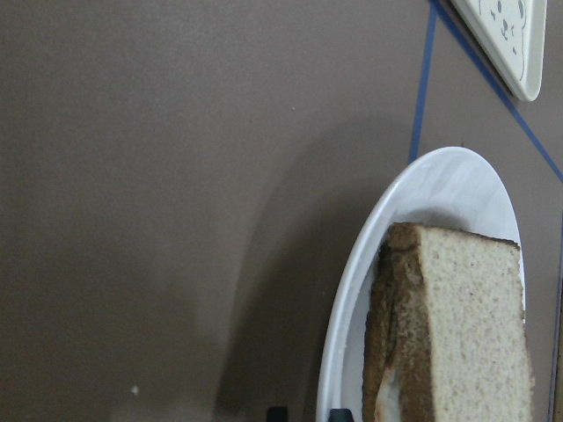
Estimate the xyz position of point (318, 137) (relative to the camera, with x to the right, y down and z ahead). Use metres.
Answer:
(0.017, -0.035, 0.191)

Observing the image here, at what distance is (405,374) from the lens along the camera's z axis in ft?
0.527

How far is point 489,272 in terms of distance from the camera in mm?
196

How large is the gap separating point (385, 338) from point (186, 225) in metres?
0.097

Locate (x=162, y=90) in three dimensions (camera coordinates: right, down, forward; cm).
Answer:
(-4.0, -4.1, 13.6)

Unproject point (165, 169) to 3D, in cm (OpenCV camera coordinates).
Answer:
(-3.9, -1.5, 13.8)

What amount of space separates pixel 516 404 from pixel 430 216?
0.324 ft

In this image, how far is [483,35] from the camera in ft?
1.019

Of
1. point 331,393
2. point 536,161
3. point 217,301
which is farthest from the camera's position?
point 536,161

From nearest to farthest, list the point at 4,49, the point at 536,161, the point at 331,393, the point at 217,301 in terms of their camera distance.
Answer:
the point at 4,49 → the point at 331,393 → the point at 217,301 → the point at 536,161

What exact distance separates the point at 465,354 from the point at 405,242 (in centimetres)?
5.6

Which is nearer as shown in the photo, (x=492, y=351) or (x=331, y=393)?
(x=331, y=393)

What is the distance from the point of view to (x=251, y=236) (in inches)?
6.45

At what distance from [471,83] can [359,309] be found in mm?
225

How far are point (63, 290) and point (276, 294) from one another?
0.276ft

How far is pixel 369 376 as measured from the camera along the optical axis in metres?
0.179

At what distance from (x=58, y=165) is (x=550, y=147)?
1.741 ft

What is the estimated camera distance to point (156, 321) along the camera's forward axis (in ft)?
0.447

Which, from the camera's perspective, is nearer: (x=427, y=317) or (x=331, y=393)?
(x=331, y=393)

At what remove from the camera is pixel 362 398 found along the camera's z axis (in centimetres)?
18.2

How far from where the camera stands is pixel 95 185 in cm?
12.2

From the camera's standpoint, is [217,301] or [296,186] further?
[296,186]

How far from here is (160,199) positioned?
0.447ft
